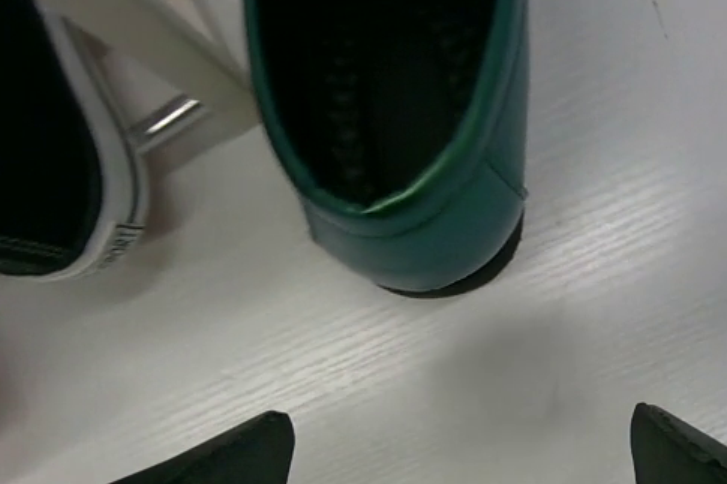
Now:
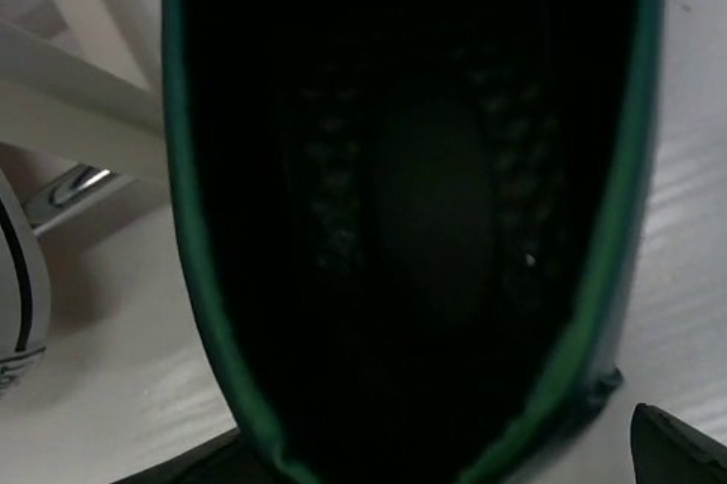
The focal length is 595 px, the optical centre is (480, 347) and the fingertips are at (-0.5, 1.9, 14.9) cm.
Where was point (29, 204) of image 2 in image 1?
[132, 131]
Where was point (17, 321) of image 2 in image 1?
[129, 199]
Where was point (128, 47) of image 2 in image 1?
[200, 17]
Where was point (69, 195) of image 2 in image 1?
[160, 125]
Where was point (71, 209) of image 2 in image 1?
[159, 137]
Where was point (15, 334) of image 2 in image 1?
[128, 209]
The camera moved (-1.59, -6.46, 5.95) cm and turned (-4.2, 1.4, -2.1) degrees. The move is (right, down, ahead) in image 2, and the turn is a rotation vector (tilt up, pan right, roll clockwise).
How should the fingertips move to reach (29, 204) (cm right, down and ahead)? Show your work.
Match in image 1: (132, 131)
Lens distortion: small
Corrected for the turn = (132, 131) rotated by (4.2, -1.4, 2.1) degrees = (110, 63)
Disparity in y = 63 - 204 = -141 px
Pixels from centre = 63 - 347 = -284 px
Depth = (focal length * move down - pixels from centre * move ahead) / disparity = (595 * (-6.46) - (-284) * 5.95) / (-141) = (-3843.7 - (-1689.8)) / (-141) = -2153.9 / (-141) = 15.3 cm
Right of the camera ~ -11.8 cm
Down from the camera ~ -3.7 cm
Offset = (right, down, depth) - fingertips = (-11.8, -3.7, 15.3) - (-0.5, 1.9, 14.9) = (-11.3, -5.6, 0.4) cm
Would closing now pinch that exact spot? no
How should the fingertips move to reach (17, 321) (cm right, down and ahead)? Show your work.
Match in image 1: (129, 199)
Lens distortion: small
Corrected for the turn = (129, 199) rotated by (4.2, -1.4, 2.1) degrees = (108, 135)
Disparity in y = 135 - 321 = -186 px
Pixels from centre = 135 - 347 = -212 px
Depth = (focal length * move down - pixels from centre * move ahead) / disparity = (595 * (-6.46) - (-212) * 5.95) / (-186) = (-3843.7 - (-1261.4)) / (-186) = -2582.3 / (-186) = 13.9 cm
Right of the camera ~ -11.0 cm
Down from the camera ~ -0.6 cm
Offset = (right, down, depth) - fingertips = (-11.0, -0.6, 13.9) - (-0.5, 1.9, 14.9) = (-10.5, -2.5, -1.0) cm
Would closing now pinch that exact spot? no
